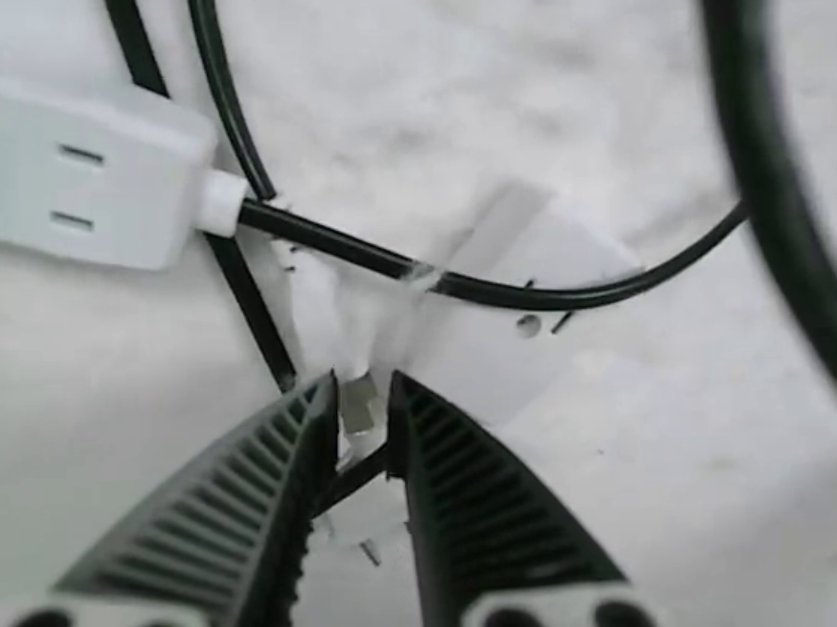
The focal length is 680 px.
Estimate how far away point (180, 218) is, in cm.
13.0
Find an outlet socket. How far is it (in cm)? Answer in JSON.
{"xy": [42, 180], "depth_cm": 12.2}
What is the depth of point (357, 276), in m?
0.16
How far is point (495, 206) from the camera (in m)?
0.16
